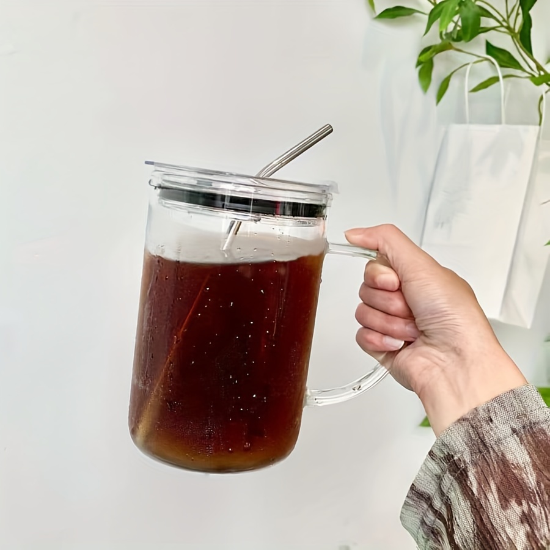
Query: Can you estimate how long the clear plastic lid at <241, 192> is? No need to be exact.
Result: 11 cm
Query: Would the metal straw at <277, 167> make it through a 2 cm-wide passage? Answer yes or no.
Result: yes
